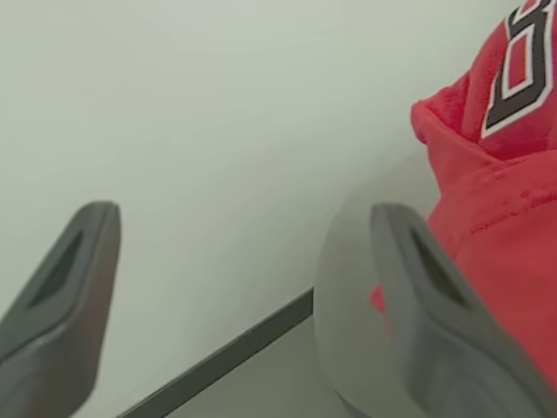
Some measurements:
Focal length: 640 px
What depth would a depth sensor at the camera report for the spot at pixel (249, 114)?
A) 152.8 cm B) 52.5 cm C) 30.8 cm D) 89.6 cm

D

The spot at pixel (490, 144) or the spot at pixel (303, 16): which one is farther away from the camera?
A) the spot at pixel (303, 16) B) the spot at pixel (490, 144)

A

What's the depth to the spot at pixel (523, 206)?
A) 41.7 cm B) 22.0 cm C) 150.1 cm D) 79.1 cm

B

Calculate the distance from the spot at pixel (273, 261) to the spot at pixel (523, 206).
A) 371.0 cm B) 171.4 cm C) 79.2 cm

C

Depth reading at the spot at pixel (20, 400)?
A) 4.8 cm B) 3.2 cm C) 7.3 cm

C

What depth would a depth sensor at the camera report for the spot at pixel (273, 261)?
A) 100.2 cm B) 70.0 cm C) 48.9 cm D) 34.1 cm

A

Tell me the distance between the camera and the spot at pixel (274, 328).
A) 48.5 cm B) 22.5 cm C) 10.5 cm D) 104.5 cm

D

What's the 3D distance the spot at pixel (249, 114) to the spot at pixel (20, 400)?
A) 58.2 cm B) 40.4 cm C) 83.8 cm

C

